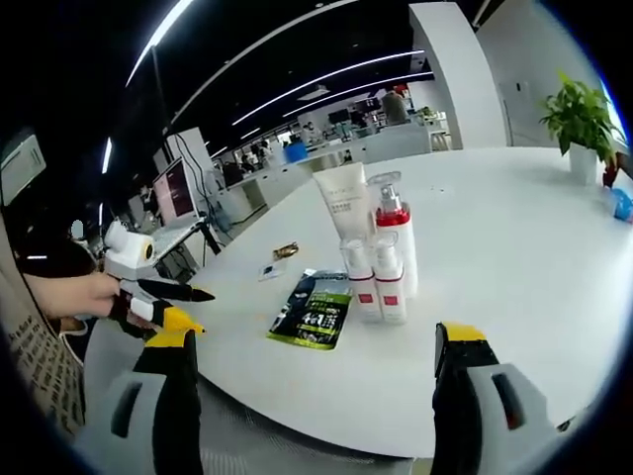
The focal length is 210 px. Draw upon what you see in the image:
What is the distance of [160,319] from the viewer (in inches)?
6.95

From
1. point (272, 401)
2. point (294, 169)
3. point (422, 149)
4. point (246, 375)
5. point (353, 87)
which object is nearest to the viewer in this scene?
point (272, 401)

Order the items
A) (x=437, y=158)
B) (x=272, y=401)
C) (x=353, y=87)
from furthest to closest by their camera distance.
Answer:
(x=353, y=87)
(x=437, y=158)
(x=272, y=401)

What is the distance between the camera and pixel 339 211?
244 mm

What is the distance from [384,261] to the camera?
18.9 centimetres

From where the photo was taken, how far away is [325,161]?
3.172 metres

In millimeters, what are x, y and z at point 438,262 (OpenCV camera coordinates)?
(199, 42, 292)

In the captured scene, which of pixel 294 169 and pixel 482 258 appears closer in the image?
pixel 482 258

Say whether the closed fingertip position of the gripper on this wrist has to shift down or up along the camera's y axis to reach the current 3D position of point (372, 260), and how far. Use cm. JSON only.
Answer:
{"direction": "up", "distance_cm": 3.2}

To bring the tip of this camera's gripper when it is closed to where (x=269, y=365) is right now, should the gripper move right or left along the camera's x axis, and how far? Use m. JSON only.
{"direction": "left", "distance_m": 0.072}

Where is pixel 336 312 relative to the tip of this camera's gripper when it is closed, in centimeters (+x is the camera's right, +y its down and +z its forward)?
(2.0, 5.3, 15.6)

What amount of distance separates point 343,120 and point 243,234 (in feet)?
16.569

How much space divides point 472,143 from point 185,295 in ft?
9.555

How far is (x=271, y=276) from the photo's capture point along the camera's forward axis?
1.428 ft

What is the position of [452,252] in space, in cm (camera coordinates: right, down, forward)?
(23.1, 2.7, 29.5)

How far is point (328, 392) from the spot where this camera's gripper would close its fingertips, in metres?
0.128

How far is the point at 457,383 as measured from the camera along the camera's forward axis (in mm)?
49

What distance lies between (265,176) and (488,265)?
3090 mm

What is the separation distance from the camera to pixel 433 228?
0.374m

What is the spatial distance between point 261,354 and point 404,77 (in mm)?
6078

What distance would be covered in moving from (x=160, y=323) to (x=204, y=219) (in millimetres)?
549

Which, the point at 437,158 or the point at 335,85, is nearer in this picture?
the point at 437,158

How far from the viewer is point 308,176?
2925 millimetres

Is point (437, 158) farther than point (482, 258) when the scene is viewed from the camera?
Yes

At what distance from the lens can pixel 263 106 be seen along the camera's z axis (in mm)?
4258

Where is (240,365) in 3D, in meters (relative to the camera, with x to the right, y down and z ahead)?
(-0.108, 0.188, 0.247)

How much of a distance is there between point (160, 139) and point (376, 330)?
2.262 feet
